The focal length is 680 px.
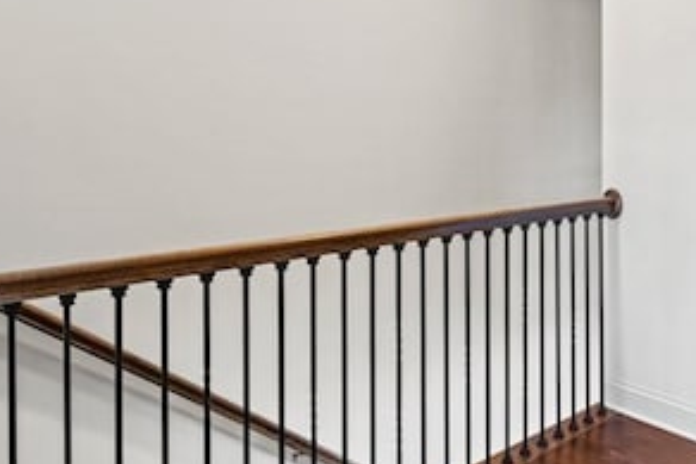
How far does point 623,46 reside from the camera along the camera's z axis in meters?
2.74

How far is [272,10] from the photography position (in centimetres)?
293

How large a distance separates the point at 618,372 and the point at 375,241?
4.93 feet

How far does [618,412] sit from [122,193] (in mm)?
2204

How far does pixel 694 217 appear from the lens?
2553 mm

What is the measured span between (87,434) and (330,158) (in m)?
1.41

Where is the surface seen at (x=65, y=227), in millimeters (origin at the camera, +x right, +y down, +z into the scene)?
(-944, -36, 2546)

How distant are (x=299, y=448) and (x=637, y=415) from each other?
1.47m

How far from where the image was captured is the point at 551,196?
4138 millimetres

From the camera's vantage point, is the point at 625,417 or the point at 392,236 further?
the point at 625,417

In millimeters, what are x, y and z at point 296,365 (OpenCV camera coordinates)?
(-199, 571, 3179)

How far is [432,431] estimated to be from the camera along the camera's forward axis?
377 centimetres

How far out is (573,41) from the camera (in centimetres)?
413

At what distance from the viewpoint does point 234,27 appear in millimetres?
2833

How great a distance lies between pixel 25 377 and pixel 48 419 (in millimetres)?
175

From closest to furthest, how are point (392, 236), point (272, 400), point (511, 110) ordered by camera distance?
point (392, 236) < point (272, 400) < point (511, 110)

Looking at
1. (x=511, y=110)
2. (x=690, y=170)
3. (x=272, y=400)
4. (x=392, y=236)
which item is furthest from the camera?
(x=511, y=110)

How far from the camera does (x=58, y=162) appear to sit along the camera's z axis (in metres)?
2.51

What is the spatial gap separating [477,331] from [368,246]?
1.96m

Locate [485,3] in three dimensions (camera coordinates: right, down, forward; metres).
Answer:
(0.78, -1.30, 3.67)

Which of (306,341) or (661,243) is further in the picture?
(306,341)

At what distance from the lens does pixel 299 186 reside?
3.08 meters

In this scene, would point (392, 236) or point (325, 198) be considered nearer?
point (392, 236)
